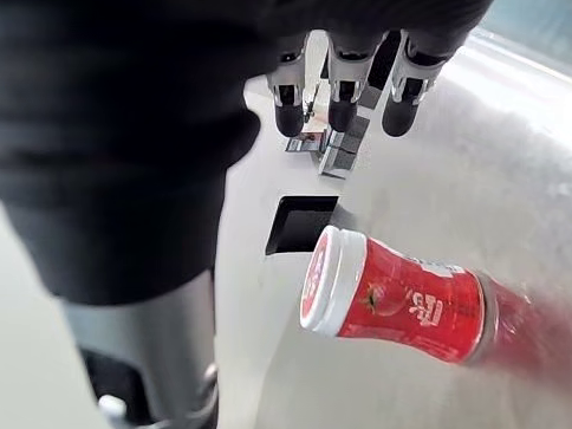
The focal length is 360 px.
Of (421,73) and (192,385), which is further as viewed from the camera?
(421,73)

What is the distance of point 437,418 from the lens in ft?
0.820

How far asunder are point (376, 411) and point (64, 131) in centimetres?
34.7

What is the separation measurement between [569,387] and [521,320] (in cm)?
3.9

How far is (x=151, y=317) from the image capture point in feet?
0.229

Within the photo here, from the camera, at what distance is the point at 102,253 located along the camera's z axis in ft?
0.200

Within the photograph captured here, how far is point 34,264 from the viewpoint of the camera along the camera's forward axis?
6.5 cm

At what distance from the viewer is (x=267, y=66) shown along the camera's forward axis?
62 millimetres

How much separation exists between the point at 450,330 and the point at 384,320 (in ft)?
0.137

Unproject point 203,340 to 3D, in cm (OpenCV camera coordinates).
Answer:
(-1.8, 2.8, 8.0)

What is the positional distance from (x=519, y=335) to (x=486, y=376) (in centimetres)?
3.5

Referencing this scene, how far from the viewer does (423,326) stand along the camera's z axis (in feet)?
0.679

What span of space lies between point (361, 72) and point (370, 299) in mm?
117

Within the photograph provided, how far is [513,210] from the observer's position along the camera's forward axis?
0.750 feet

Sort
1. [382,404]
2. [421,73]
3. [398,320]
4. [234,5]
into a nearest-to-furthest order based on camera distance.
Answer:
[234,5] < [421,73] < [398,320] < [382,404]

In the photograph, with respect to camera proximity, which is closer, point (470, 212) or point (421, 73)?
point (421, 73)

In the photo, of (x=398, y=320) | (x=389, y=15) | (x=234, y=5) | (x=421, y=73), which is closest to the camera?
(x=234, y=5)

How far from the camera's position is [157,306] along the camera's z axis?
0.227 feet

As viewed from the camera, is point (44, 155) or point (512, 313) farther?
point (512, 313)

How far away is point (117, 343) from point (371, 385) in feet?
1.056

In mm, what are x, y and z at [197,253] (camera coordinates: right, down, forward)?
(-17, 8, 70)

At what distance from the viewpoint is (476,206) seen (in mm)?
261

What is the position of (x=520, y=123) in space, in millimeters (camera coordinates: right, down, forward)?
(159, -62, 240)
